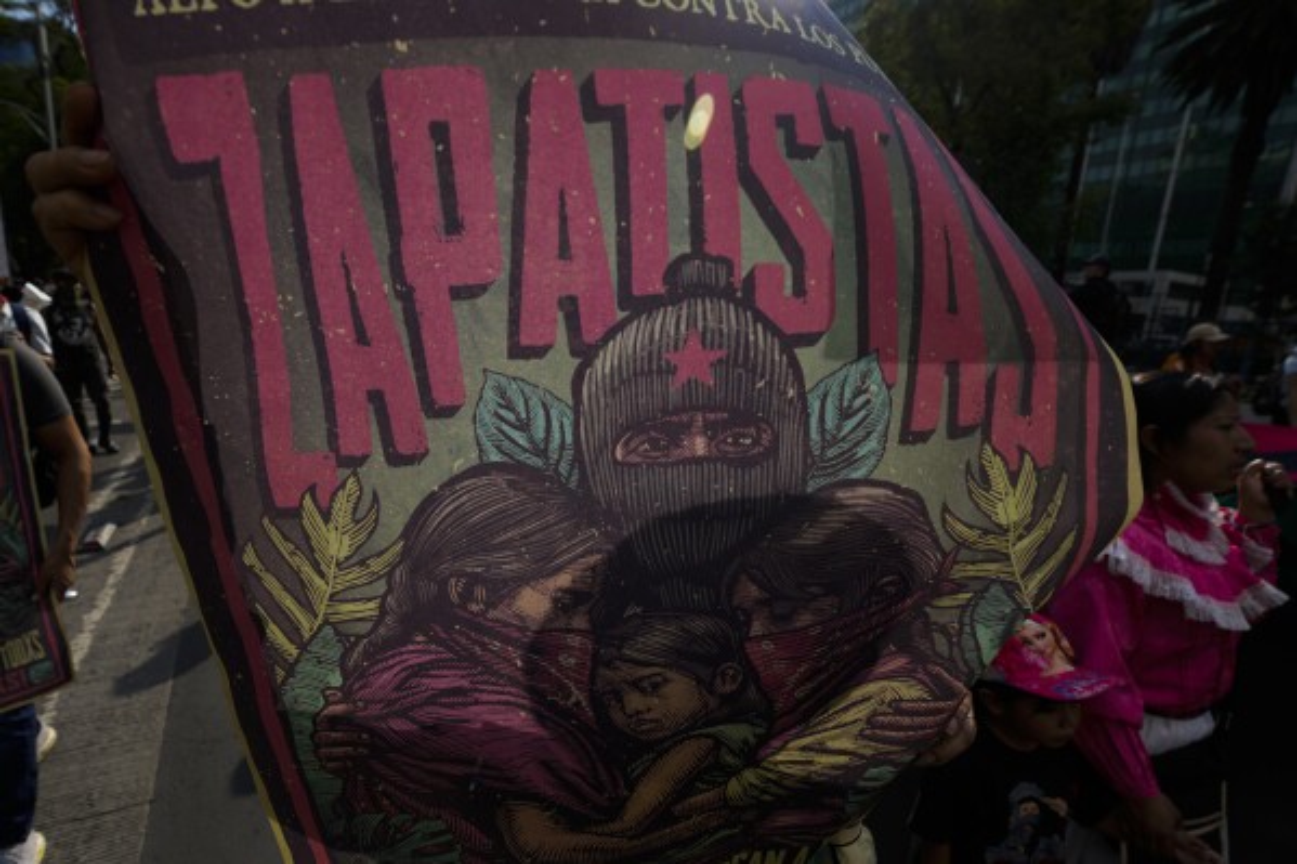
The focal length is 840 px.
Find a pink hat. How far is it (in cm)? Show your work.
Location: (1044, 663)
Edge pixels: (1001, 648), (1105, 689)
Apparent size = √((1105 - 1001)² + (689 - 648)²) = 112 px
True size ≈ 20.5 cm
Depth = focal length × true size / apparent size = 840 × 20.5 / 112 = 153.8 cm
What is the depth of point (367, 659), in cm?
84.5
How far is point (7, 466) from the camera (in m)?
1.82
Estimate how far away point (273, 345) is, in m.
0.82
